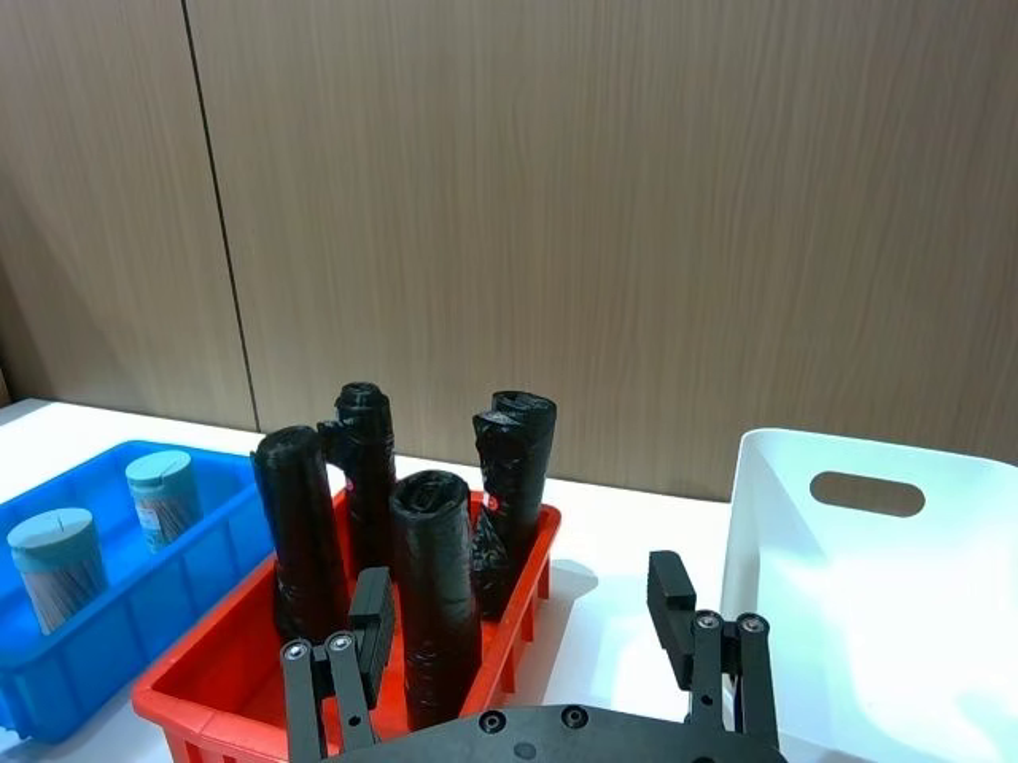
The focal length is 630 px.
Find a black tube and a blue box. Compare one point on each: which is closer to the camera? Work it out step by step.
Black tube: pixel (312, 603), depth ≈ 39.5 cm
Blue box: pixel (58, 676), depth ≈ 35.7 cm
Comparison: 35.7 < 39.5
Answer: blue box
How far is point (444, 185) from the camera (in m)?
0.586
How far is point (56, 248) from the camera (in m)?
0.755
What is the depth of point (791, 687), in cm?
40.8
